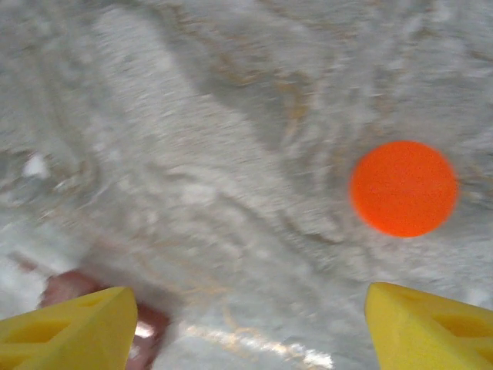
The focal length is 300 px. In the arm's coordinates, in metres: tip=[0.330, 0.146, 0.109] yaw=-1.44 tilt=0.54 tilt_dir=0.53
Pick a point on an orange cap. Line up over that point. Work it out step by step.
Orange cap: pixel (403, 188)
Going straight down, the gripper lands at: (285, 250)
Offset right in the image: about 0.064 m
Offset up in the image: about 0.036 m
Image right, in the arm's axes = (cos(yaw), sin(yaw)) = (cos(-1.44), sin(-1.44)) = (0.130, -0.991)
Image up, in the arm's axes = (-sin(yaw), cos(yaw)) = (0.991, 0.130)
Move = offset right * image right + offset up * image up = 0.064 * (0.130, -0.991) + 0.036 * (0.991, 0.130) = (0.044, -0.059) m
Goal = tip + move = (0.330, 0.146) + (0.044, -0.059) = (0.374, 0.087) m
Distance to move = sqrt(0.044^2 + (-0.059)^2) = 0.074 m
Lined up already (within 0.02 m)? 0.074 >= 0.02, so no
